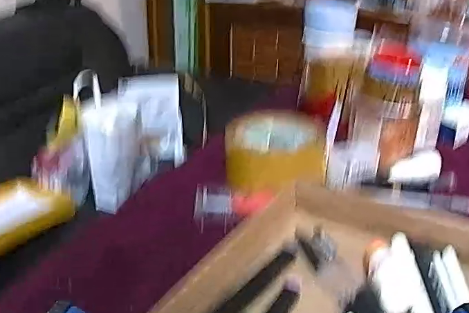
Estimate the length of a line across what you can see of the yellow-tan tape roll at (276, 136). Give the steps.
Physical span ≈ 9.6 cm
Opposite edges: (225, 152), (324, 152)
Span in the image = 324 - 225 = 99 px
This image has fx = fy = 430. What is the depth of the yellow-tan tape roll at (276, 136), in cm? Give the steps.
Distance from the camera = focal length × physical span / span in the image = 430 × 9.6 / 99 = 41.7 cm
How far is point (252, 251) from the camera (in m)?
0.318
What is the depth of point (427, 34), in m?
0.535
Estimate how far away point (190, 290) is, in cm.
24.9
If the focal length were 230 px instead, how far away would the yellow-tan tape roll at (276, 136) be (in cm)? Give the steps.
Distance from the camera = focal length × physical span / span in the image = 230 × 9.6 / 99 = 22.3 cm
